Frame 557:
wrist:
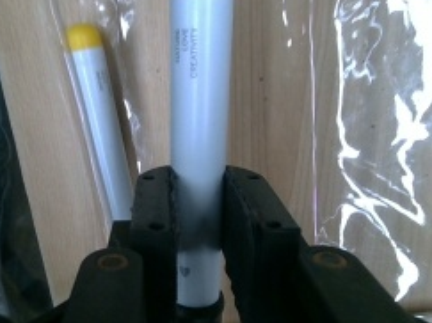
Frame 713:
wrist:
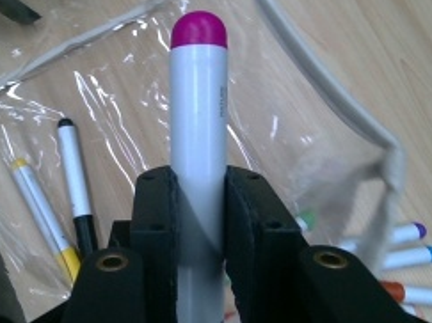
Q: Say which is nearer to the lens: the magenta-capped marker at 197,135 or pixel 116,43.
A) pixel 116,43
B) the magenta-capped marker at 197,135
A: B
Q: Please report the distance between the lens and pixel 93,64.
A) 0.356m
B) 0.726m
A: A
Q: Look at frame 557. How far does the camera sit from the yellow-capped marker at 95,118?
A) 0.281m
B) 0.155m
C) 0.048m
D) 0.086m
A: B
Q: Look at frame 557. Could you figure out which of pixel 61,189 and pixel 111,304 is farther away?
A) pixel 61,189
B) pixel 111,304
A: A
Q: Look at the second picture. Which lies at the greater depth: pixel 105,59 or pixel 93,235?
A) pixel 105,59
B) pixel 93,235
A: A
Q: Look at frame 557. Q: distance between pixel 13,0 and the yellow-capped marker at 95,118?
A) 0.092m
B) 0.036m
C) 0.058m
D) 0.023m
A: C
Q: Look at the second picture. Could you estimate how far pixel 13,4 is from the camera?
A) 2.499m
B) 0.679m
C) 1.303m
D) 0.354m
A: D
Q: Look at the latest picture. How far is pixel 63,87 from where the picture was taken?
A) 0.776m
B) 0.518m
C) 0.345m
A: C
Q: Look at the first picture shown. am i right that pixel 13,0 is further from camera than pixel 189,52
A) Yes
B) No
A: A
